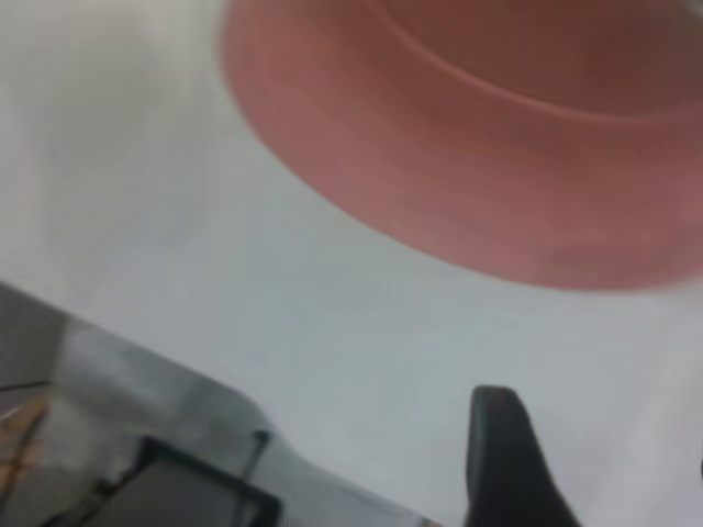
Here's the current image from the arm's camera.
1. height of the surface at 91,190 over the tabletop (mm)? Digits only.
0
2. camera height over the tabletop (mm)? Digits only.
363
